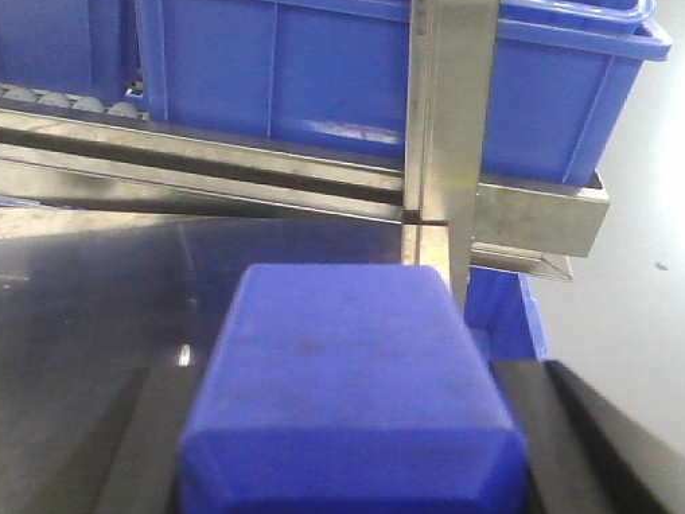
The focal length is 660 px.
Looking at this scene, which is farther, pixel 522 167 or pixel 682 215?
pixel 682 215

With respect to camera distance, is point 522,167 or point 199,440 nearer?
point 199,440

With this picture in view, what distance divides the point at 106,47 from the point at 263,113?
180 millimetres

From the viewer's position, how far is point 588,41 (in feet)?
1.811

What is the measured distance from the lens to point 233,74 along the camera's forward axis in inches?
24.17

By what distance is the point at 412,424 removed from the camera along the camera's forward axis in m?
0.079

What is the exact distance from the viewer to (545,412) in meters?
0.098

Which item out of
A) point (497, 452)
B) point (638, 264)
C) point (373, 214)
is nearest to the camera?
point (497, 452)

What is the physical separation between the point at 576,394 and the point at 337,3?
1.677 feet

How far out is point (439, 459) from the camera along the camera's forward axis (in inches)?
3.02

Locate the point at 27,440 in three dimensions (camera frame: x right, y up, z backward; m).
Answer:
(-0.188, -0.110, -0.409)

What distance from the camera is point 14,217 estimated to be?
0.607m

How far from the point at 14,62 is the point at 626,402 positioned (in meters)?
1.264

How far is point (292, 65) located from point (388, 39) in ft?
0.297

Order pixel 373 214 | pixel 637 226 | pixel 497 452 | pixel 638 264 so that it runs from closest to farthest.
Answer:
pixel 497 452 < pixel 373 214 < pixel 638 264 < pixel 637 226

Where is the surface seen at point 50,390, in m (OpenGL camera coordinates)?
(-0.189, -0.087, -0.441)

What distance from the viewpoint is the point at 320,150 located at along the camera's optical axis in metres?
0.635

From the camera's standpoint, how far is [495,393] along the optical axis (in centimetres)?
8.4

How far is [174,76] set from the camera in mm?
620

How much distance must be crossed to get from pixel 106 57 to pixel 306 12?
23.3 cm

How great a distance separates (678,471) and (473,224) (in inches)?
20.58

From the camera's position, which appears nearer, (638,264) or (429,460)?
(429,460)

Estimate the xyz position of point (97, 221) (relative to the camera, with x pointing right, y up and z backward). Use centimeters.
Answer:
(-22.1, 3.3, -60.4)
